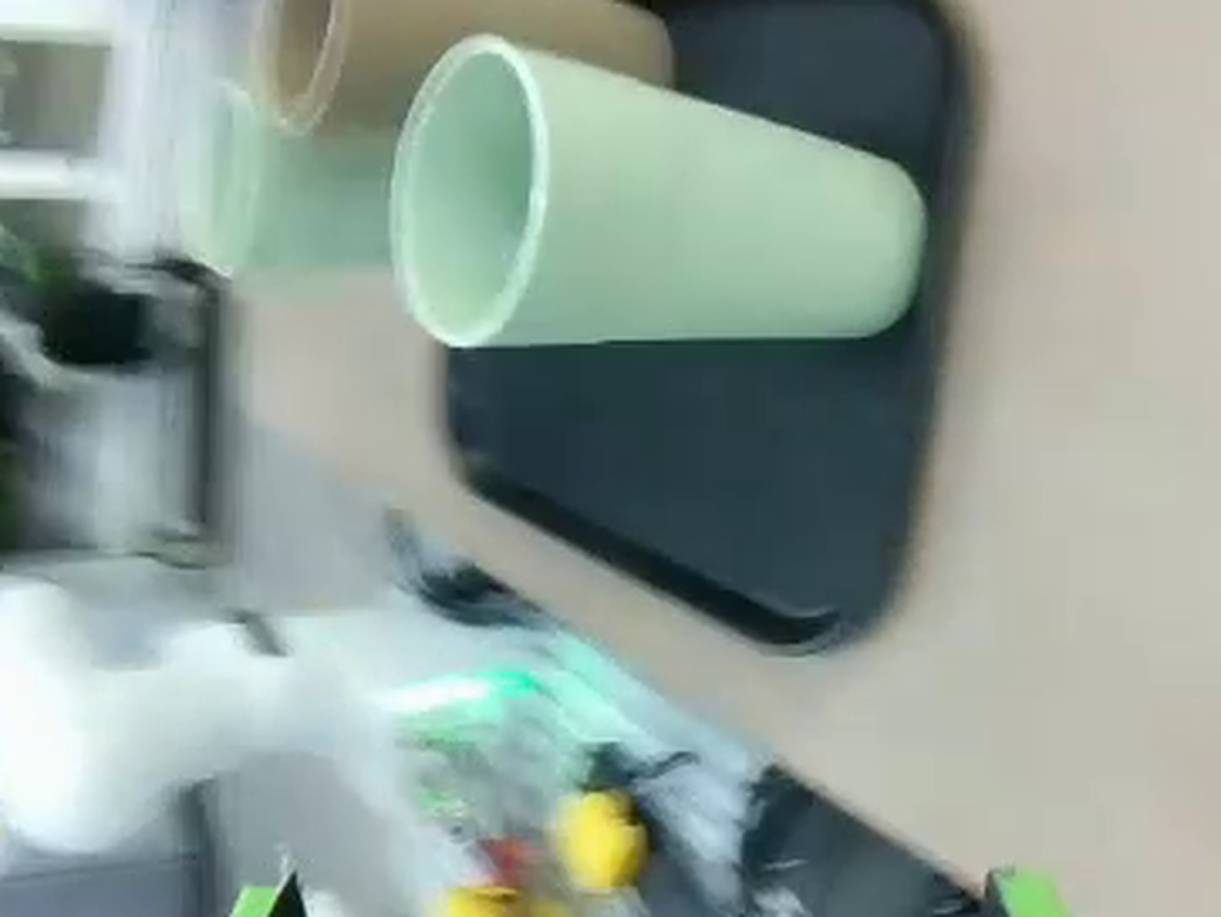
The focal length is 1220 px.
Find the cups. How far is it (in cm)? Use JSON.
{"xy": [662, 200], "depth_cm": 32.0}
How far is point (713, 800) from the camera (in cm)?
75.5
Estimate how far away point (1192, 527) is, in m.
0.324
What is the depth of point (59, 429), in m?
3.992
